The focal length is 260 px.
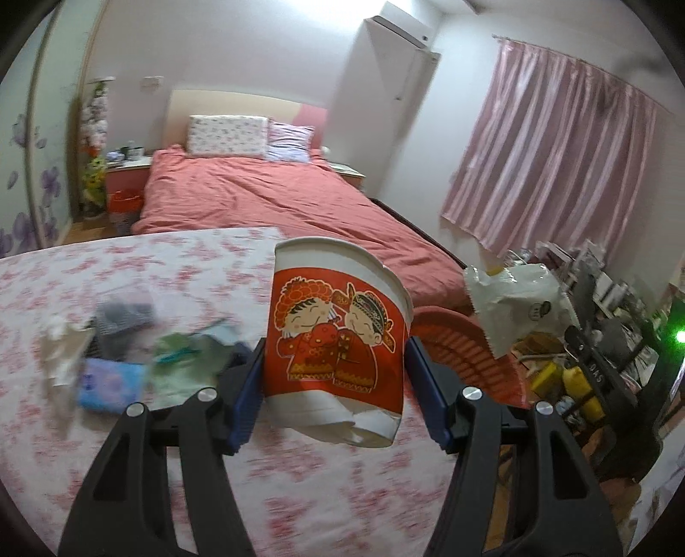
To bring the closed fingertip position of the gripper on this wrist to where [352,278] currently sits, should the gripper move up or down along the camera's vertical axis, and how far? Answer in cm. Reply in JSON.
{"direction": "up", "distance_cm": 3.6}

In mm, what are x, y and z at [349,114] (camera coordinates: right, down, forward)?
(80, -1708, 2345)

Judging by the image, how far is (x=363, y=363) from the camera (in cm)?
9.6

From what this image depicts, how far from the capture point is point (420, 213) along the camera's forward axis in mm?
2841

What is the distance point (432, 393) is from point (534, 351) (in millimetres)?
2008

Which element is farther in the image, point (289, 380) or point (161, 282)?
point (161, 282)

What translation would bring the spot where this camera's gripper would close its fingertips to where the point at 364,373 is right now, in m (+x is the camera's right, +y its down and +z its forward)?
(0.009, 0.000, -0.036)

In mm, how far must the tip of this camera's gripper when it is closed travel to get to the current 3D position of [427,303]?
944

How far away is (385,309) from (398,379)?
0.031m

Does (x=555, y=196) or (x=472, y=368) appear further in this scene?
(x=555, y=196)

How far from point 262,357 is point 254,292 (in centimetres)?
26.2

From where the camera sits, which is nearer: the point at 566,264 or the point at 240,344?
the point at 240,344

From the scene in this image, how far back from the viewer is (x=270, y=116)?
1.893 metres

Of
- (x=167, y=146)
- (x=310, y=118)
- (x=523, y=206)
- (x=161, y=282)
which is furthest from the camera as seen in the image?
(x=310, y=118)

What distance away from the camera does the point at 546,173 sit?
1.591 m

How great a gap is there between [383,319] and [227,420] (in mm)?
72

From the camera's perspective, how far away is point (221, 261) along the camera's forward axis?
377 mm

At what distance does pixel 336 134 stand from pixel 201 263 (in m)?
2.540

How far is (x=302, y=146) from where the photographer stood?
211.6 centimetres

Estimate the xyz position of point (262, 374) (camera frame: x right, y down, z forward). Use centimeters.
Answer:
(-3.1, 3.7, 9.6)

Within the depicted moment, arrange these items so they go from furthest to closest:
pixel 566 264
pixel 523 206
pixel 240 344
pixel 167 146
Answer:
pixel 523 206 → pixel 167 146 → pixel 566 264 → pixel 240 344

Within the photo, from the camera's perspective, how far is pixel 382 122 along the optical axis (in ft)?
8.539

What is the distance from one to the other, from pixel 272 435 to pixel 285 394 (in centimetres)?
15.7

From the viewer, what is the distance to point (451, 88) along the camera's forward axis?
2.170 meters

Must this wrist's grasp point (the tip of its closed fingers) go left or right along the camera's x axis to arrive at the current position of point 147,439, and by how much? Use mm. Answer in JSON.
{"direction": "left", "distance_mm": 55}

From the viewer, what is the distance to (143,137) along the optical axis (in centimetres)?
143.4

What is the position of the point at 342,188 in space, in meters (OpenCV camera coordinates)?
(0.006, -0.644, 1.785)
